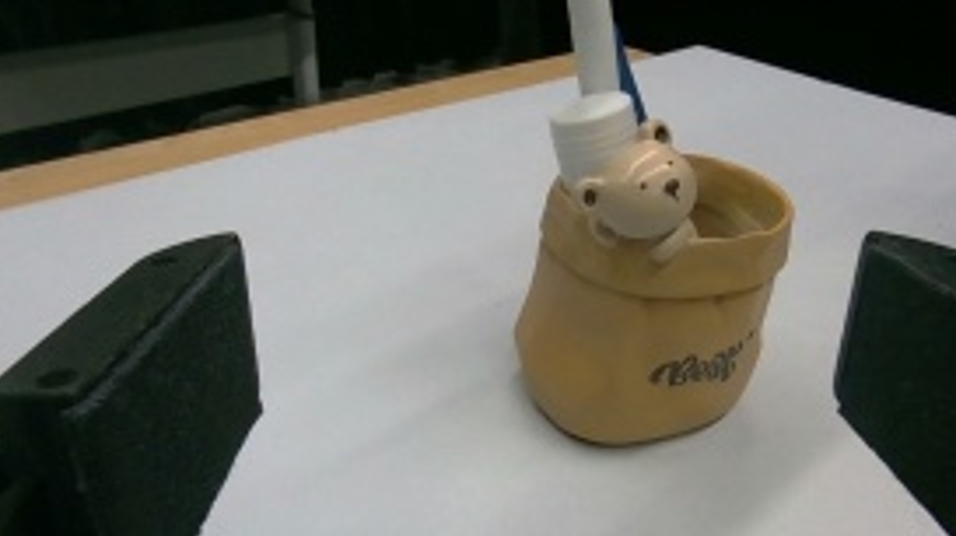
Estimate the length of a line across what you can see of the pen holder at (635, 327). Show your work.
True size: about 7.6 cm
Edges: (532, 271), (760, 326)
Size in the image = sqrt((760 - 532)^2 + (326 - 271)^2) = 235 px
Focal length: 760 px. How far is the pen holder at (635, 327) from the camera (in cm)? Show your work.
Depth = focal length * true size / size in the image = 760 * 7.6 / 235 = 24.6 cm
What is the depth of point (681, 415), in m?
0.252
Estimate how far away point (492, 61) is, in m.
2.831
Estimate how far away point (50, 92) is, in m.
1.588
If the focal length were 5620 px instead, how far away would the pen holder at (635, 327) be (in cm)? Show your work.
Depth = focal length * true size / size in the image = 5620 * 7.6 / 235 = 181.8 cm
